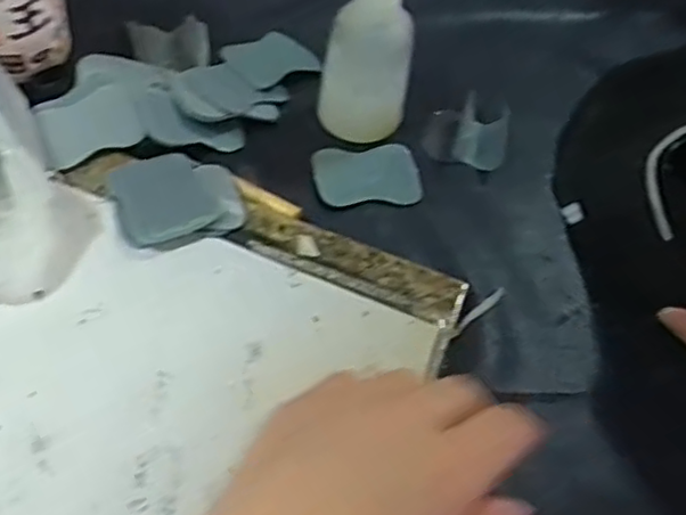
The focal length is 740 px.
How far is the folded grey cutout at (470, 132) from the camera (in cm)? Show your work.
Endpoints: (423, 131), (508, 131)
Real span ~ 6.7 cm
Span in pixels = 508 - 423 = 85 px
Distance = focal length * real span / span in pixels = 740 * 6.7 / 85 = 58.3 cm
